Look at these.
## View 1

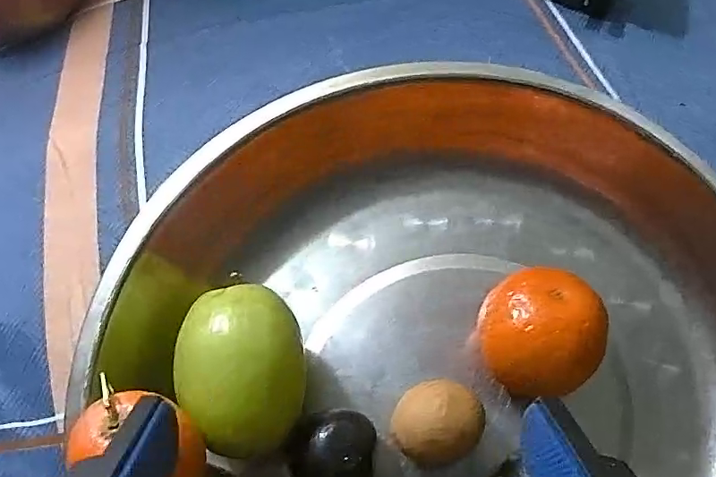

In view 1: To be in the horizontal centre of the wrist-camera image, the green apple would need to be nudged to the right.
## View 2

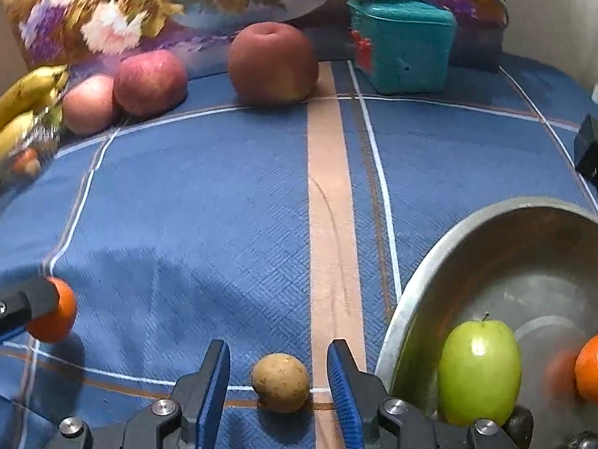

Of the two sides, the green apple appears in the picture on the right.
